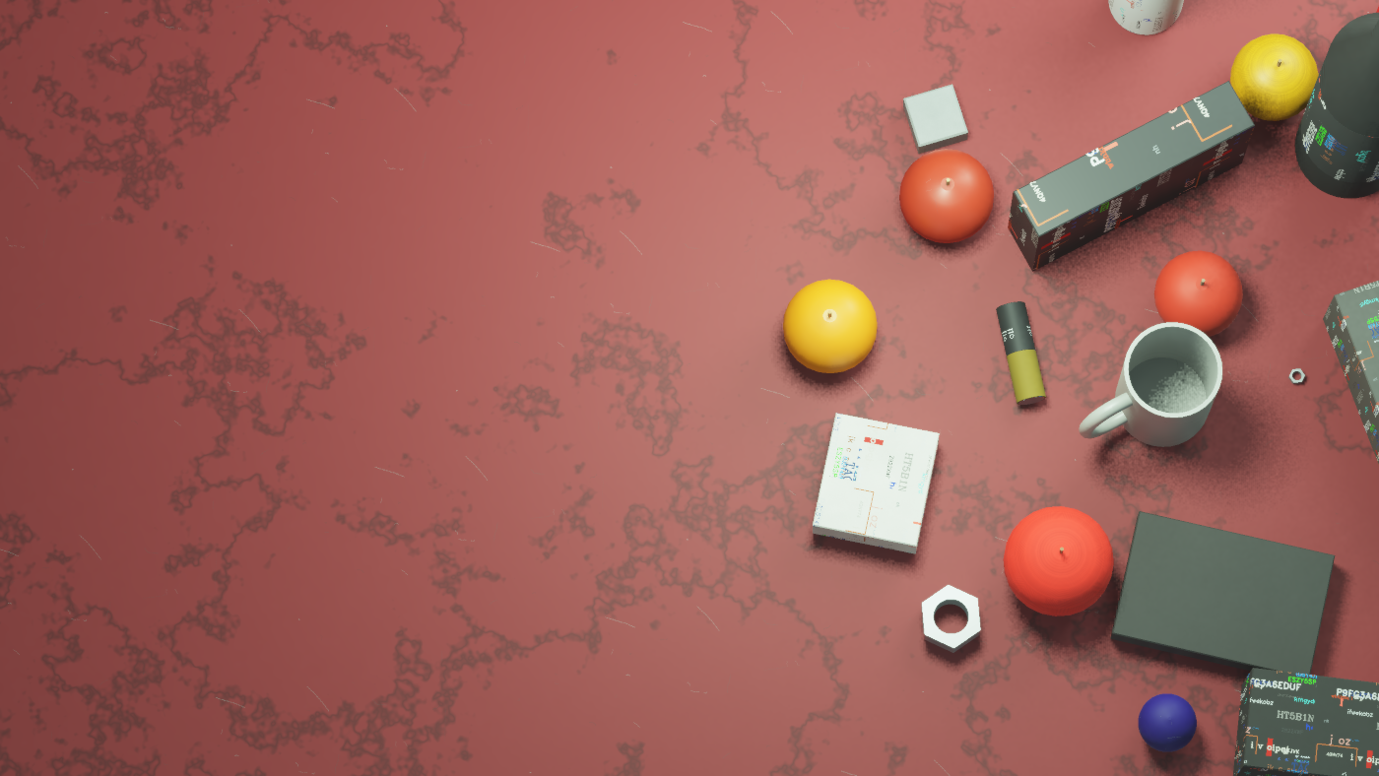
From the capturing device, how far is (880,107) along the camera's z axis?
278.9 cm

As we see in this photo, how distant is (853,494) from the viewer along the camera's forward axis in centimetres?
269.5

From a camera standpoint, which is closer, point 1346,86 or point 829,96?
point 1346,86

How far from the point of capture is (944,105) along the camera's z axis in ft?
9.08

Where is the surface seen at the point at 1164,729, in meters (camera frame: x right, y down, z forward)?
(0.322, 0.231, 2.641)

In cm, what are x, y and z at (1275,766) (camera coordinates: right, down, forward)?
(39.0, 25.2, 259.5)

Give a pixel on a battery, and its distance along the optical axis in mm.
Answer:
(1020,353), 2723 mm

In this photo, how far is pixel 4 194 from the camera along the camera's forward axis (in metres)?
2.80

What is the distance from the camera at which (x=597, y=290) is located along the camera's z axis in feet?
9.08

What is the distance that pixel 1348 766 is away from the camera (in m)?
2.59

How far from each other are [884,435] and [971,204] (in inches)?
6.79

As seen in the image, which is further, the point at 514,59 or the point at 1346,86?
the point at 514,59

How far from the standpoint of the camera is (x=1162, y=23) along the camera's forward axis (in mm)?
2769

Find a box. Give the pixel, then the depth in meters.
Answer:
(1221,596), 2.676 meters

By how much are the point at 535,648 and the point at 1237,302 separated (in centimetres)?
54.3

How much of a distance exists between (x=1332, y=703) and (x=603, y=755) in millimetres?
498

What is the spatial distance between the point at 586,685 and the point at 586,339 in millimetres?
248

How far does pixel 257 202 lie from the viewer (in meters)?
2.79
